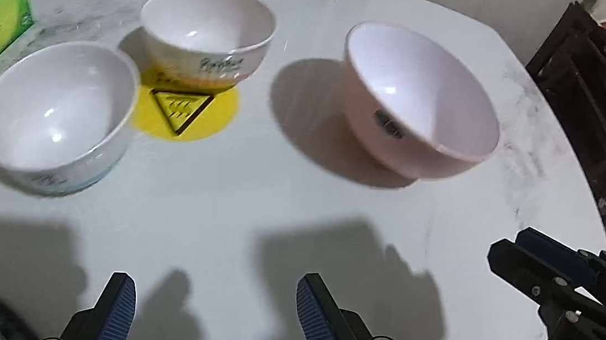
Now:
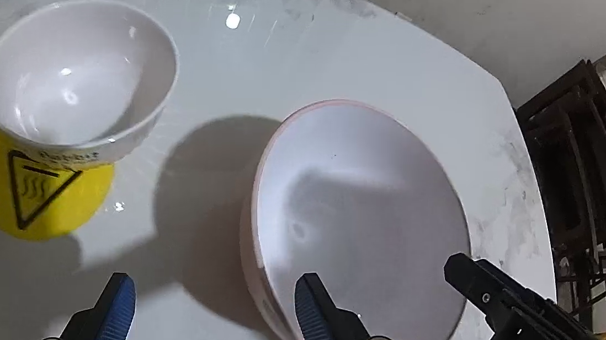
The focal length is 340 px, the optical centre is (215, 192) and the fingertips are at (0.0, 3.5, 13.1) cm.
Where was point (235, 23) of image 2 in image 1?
[283, 6]
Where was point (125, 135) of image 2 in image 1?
[256, 48]
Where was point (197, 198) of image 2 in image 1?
[302, 107]
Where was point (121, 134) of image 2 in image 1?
[254, 47]
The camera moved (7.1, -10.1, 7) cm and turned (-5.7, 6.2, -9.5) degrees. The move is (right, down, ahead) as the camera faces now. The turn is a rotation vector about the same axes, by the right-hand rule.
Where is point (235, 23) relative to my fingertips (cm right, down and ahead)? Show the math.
In image 1: (283, 6)
Lens distortion: too large to triangulate
Depth: about 29.8 cm
Right of the camera: about 2.0 cm
Down from the camera: about -16.2 cm
Offset = (right, down, depth) - fingertips = (2.0, -16.2, 29.8) - (0.0, 3.5, 13.1) = (2.0, -19.7, 16.7) cm
Is that point where the fingertips would close? no
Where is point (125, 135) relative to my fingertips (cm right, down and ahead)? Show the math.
In image 1: (256, 48)
Lens distortion: too large to triangulate
Depth: about 15.8 cm
Right of the camera = (x - centre x) * depth / focal length = (125 - 215) * 15.8 / 340 = -4.2 cm
Down from the camera = (y - centre y) * depth / focal length = (135 - 192) * 15.8 / 340 = -2.6 cm
Offset = (right, down, depth) - fingertips = (-4.2, -2.6, 15.8) - (0.0, 3.5, 13.1) = (-4.2, -6.1, 2.7) cm
Is that point where the fingertips would close? no
